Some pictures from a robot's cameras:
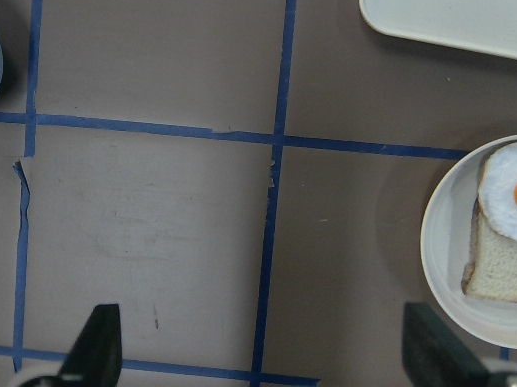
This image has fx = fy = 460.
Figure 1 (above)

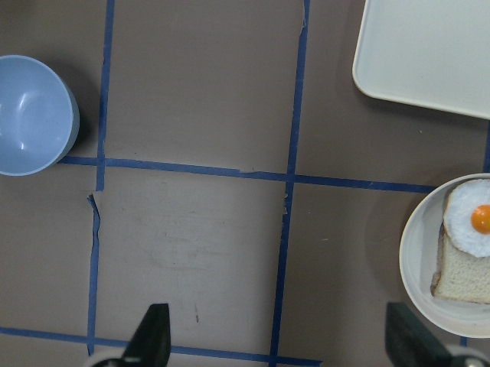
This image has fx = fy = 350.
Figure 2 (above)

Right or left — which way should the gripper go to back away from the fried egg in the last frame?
left
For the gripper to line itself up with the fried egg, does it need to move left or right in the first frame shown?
right
